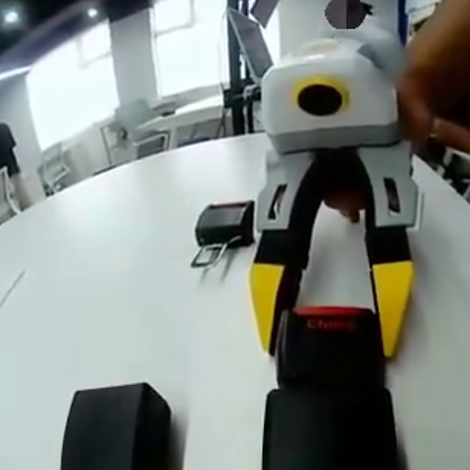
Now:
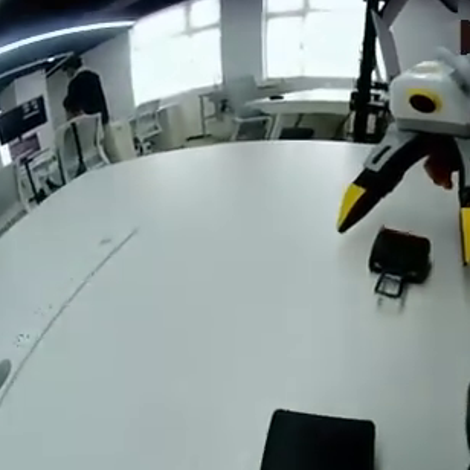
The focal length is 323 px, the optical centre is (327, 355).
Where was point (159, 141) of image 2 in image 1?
[68, 181]
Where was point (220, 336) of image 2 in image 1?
[72, 341]
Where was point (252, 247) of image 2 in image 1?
[108, 257]
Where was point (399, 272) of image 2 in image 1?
[225, 237]
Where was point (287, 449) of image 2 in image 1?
[85, 418]
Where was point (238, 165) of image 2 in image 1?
[114, 186]
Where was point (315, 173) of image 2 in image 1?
[179, 174]
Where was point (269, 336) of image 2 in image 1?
[108, 329]
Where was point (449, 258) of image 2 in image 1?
hidden
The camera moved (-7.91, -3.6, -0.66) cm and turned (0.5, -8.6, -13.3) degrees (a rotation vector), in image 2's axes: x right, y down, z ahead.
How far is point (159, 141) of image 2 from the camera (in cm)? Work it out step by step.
In image 1: (68, 181)
Lens distortion: too large to triangulate
Depth by eye ≈ 305.6 cm
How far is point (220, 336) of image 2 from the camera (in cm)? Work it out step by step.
In image 1: (72, 341)
Lens distortion: too large to triangulate
Depth by eye ≈ 22.2 cm
